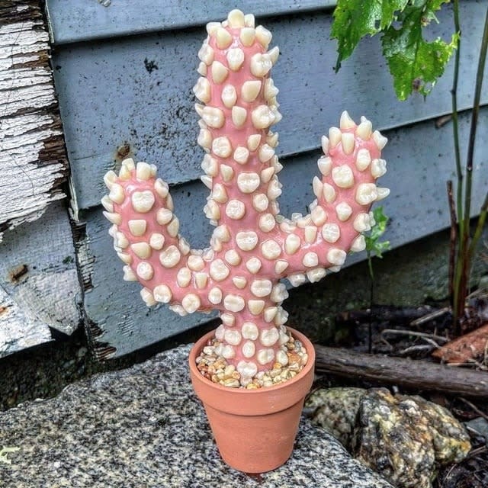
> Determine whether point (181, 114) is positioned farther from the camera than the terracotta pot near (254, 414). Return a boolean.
True
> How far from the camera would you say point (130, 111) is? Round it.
About 56 centimeters
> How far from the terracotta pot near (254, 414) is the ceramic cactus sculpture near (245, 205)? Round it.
About 11 centimeters
